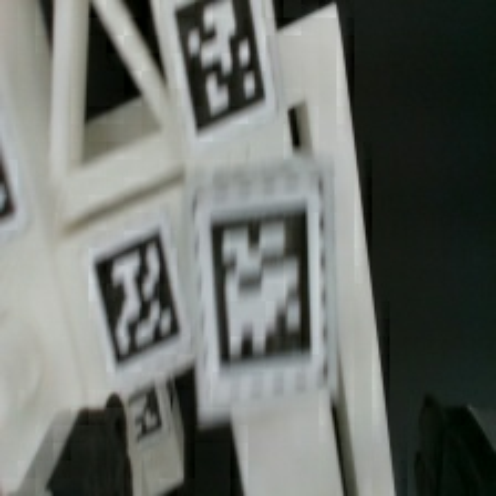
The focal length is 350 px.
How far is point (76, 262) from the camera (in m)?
0.111
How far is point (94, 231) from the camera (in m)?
0.111
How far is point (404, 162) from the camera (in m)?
0.202
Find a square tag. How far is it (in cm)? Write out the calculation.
Location: (262, 253)
Opposite edges: (198, 291), (331, 285)
Apparent size = √((331 - 198)² + (291 - 285)²) = 133 px
Real size ≈ 3.1 cm
Depth = focal length × real size / apparent size = 350 × 3.1 / 133 = 8.2 cm
